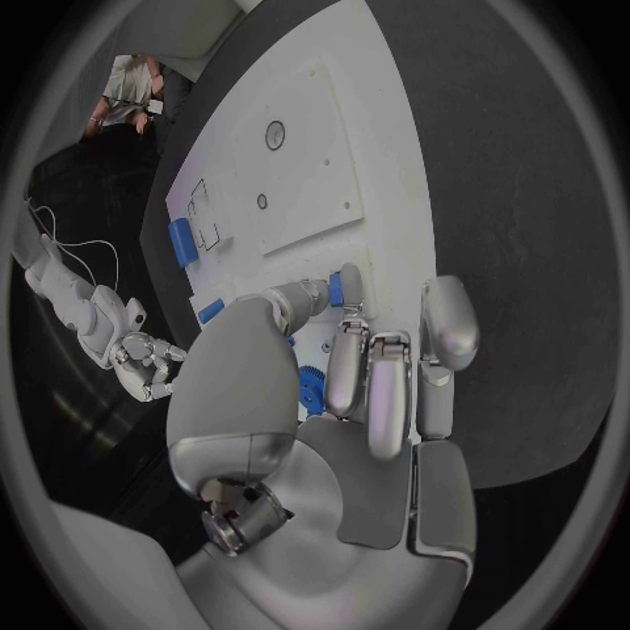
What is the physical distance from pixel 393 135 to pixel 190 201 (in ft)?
0.81

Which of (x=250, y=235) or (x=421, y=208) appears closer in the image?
(x=421, y=208)

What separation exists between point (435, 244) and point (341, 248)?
7.4 centimetres

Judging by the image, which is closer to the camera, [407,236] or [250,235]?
[407,236]

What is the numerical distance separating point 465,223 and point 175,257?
1.489ft

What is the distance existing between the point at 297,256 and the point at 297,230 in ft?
0.07

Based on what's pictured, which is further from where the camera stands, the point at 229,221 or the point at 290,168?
the point at 229,221

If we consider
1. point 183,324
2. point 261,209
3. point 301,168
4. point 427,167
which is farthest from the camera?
point 183,324

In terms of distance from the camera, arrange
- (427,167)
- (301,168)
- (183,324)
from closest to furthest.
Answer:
(427,167)
(301,168)
(183,324)

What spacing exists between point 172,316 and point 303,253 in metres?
0.48

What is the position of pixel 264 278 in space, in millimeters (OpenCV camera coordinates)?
(-55, -31, 179)

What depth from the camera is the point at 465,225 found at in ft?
0.31

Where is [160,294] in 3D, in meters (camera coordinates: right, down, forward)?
(-0.478, -0.050, 0.411)

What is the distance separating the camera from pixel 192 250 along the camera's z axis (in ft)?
0.74

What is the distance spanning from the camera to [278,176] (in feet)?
0.43

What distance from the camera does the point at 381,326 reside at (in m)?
0.15

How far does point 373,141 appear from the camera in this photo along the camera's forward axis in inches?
3.83

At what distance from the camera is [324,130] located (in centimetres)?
10.2

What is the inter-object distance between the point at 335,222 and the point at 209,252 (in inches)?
7.70

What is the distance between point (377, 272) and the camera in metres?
0.13

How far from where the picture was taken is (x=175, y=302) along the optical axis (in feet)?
1.19

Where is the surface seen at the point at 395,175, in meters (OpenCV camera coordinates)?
(0.056, -0.079, 0.101)

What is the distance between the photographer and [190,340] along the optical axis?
388 millimetres
